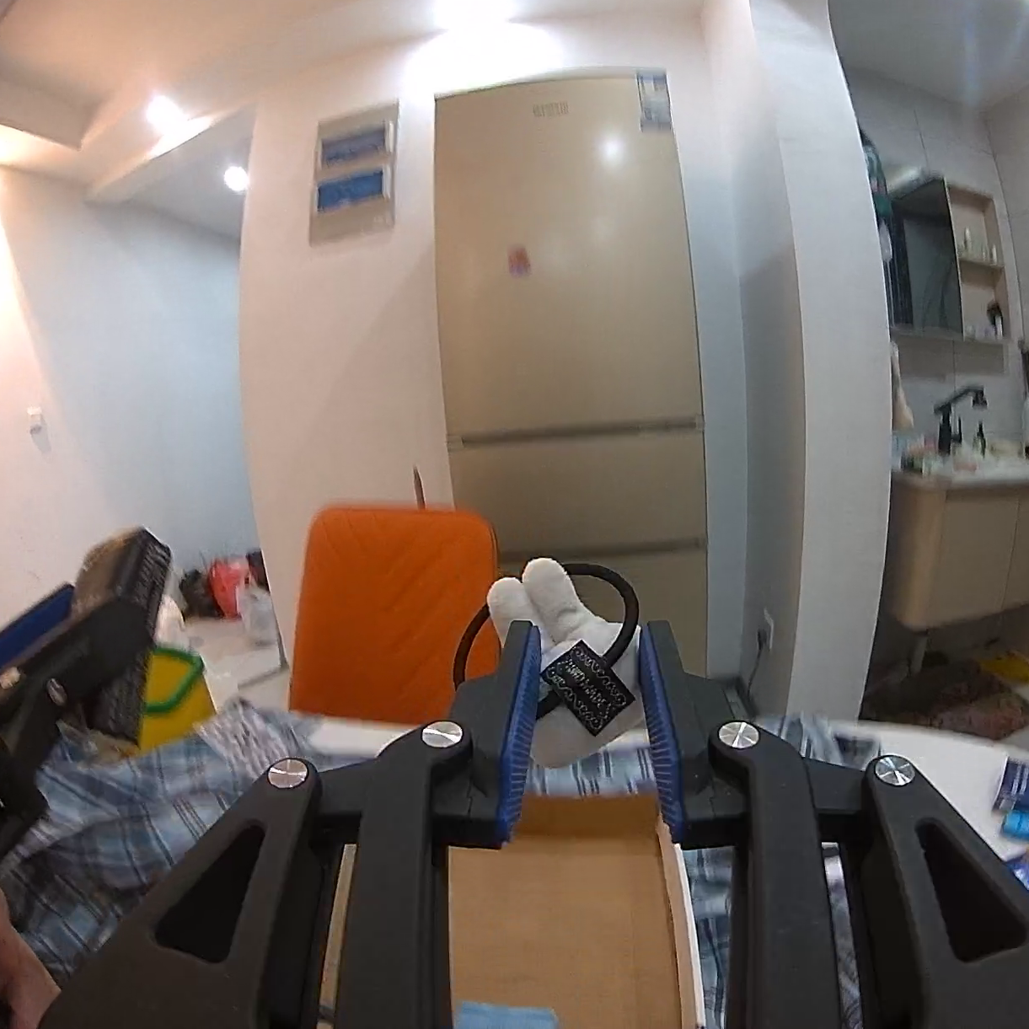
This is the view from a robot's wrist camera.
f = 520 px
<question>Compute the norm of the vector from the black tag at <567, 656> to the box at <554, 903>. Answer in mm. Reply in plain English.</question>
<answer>The distance separating the black tag at <567, 656> and the box at <554, 903> is roughly 258mm.</answer>
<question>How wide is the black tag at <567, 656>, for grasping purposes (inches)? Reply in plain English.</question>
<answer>Measured across, the black tag at <567, 656> comes to 0.5in.</answer>
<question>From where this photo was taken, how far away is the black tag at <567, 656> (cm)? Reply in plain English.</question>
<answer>The estimated depth of the black tag at <567, 656> from the camera is 11.9cm.</answer>
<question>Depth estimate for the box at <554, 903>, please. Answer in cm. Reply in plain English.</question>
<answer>Relative to the camera, the box at <554, 903> sits at a depth of 25.5cm.</answer>
